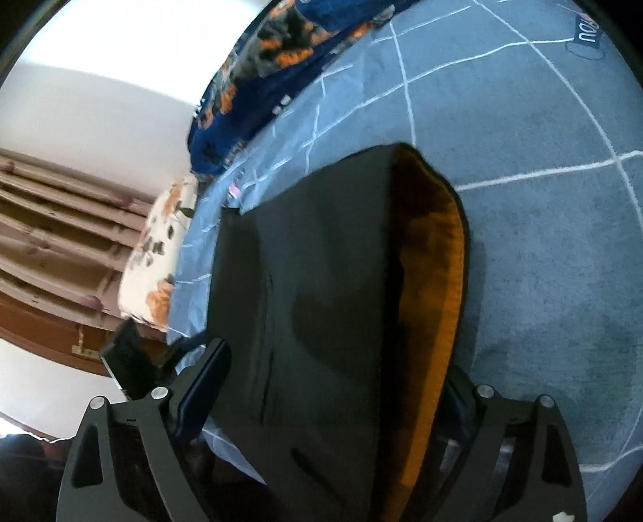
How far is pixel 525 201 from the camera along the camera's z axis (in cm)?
8.1

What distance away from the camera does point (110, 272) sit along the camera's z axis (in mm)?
945

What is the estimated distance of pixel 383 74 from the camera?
0.178 meters

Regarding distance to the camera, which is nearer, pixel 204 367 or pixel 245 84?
pixel 204 367

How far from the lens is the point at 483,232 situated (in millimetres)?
96

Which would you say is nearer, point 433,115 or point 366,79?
point 433,115

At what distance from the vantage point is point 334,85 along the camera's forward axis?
9.60 inches

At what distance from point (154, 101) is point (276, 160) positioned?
2.042 feet

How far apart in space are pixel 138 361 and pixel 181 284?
1.216 feet

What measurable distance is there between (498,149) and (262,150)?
1.182 feet

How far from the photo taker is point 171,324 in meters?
0.560

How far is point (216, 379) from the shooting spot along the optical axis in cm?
8.5

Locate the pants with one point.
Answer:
(321, 304)

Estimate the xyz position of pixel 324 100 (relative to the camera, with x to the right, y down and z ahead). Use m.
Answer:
(0.005, -0.215, 0.252)

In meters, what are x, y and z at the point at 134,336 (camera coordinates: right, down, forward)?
(-0.251, 0.085, 0.258)

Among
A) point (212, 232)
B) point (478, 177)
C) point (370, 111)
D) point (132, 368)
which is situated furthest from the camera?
point (212, 232)

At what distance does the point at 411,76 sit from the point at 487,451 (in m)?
0.243

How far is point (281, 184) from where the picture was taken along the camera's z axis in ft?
0.881
